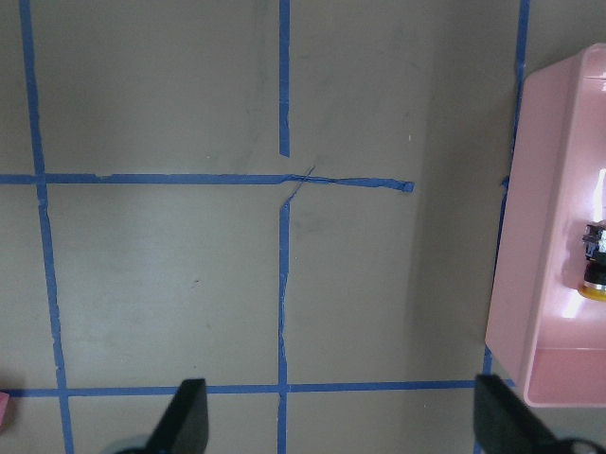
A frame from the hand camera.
Is the spot at pixel (210,28) nearer the camera than the spot at pixel (220,387) is? Reply YES or NO.
=> YES
Does the spot at pixel (153,170) sit beyond the 19 cm mark from the camera? Reply YES or NO.
=> YES
How far from the camera would you say the spot at pixel (584,292) is, in centimeters?
=> 46.8
Report the depth value at the spot at pixel (477,371). [centimeters]
=> 50.6
For this image, determine the depth of the spot at pixel (16,258). [centimeters]
=> 45.1
From where this photo was taken, how far away is the spot at pixel (464,347), in centimeters?
=> 49.9
